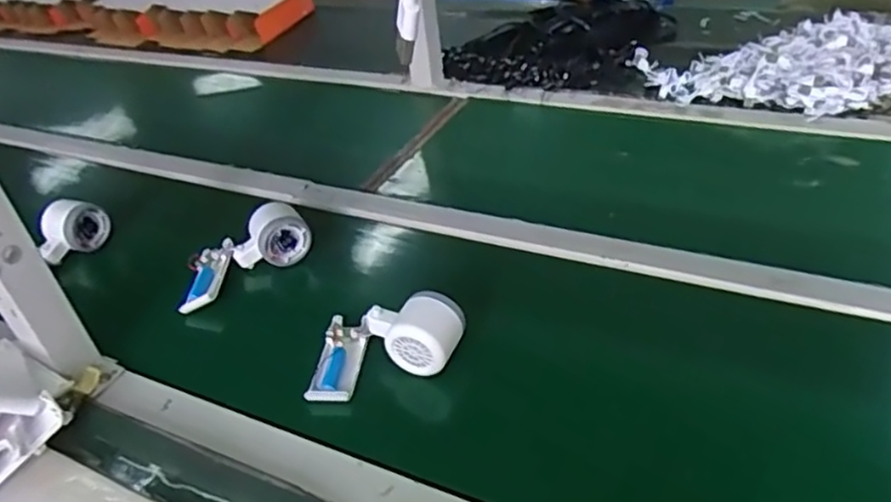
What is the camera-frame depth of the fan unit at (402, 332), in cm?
60.7
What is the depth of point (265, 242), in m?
0.72
